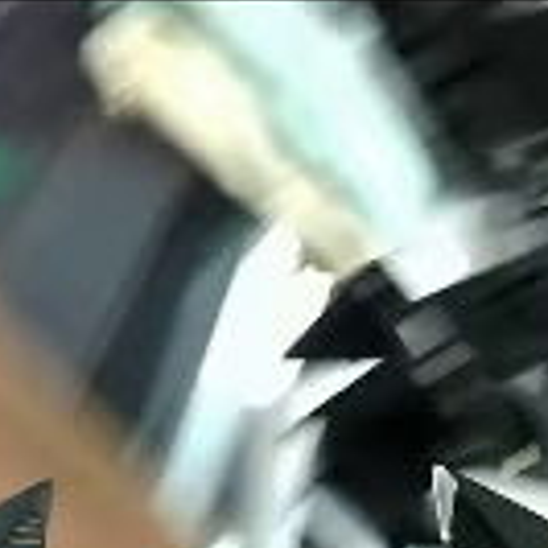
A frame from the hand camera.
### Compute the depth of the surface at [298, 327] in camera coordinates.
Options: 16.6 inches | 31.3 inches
31.3 inches

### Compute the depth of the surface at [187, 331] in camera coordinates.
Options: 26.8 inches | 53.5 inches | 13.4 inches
26.8 inches

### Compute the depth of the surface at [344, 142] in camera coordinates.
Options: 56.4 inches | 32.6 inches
32.6 inches

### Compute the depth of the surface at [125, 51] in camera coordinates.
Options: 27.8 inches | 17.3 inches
27.8 inches

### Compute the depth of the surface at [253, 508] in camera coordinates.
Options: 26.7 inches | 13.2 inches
26.7 inches

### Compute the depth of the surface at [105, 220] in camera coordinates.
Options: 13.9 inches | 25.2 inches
25.2 inches

